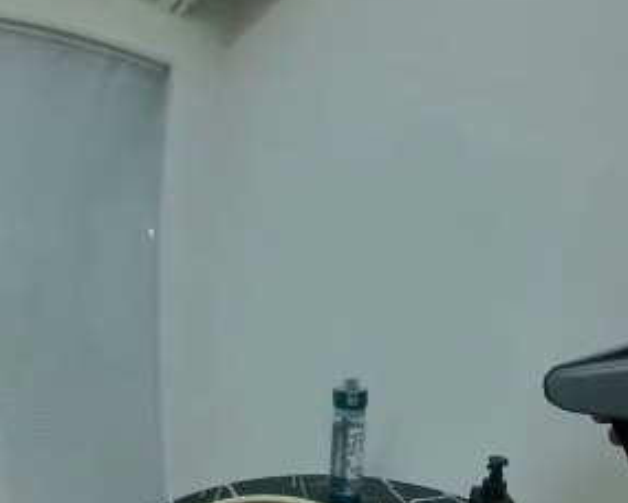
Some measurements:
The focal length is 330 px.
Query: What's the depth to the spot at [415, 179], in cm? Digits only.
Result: 92.7
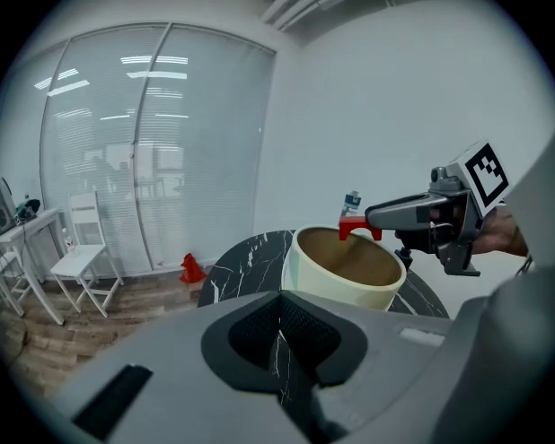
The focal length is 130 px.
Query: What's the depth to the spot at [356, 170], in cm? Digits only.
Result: 74.7
